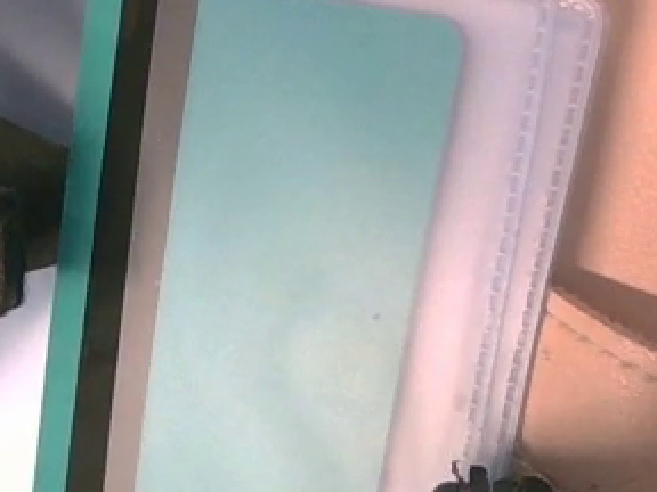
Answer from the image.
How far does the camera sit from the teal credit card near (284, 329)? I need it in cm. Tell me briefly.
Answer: Close to 10.8 cm.
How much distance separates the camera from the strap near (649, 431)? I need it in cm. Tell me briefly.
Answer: Around 8.5 cm.
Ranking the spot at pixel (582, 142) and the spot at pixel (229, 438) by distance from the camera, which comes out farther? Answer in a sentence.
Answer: The spot at pixel (229, 438) is further.
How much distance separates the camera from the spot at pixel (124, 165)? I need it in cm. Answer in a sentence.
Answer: The spot at pixel (124, 165) sits about 12.0 cm away.
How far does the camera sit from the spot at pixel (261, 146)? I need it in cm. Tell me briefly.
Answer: Roughly 10.7 cm from the viewpoint.
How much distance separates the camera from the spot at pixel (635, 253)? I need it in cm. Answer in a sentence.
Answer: It's about 8.7 cm away.
